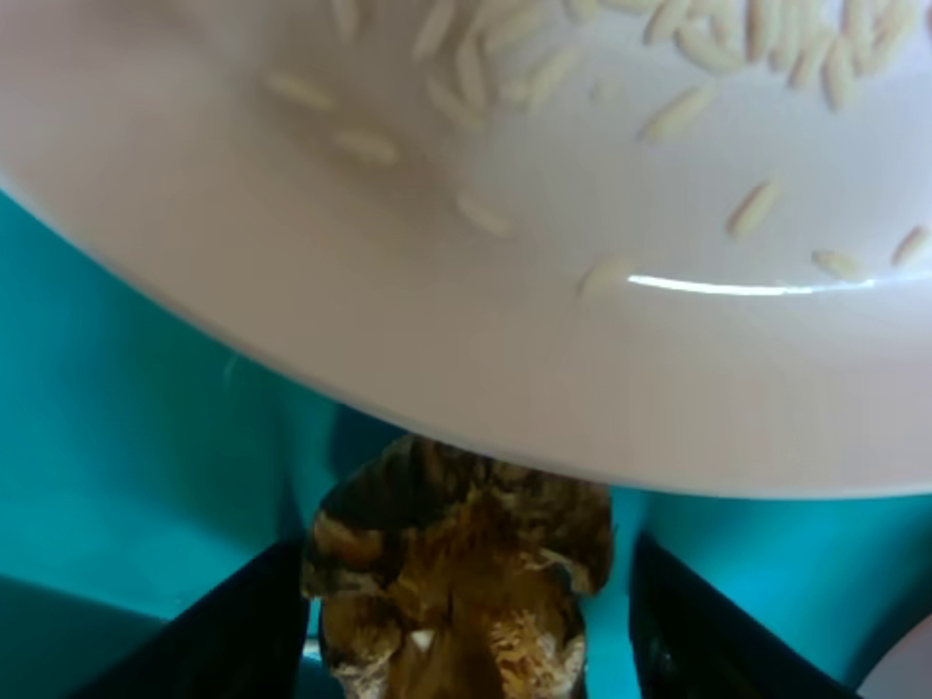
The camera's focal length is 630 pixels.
The brown food chunk at (461, 571) doesn't move. Which way, right or left, does the plate at (628, 350) need to travel in the image to reach it?
1) left 2) right
1
To land on the plate at (628, 350), should the brown food chunk at (461, 571) move up or down on screen?
1) down 2) up
2
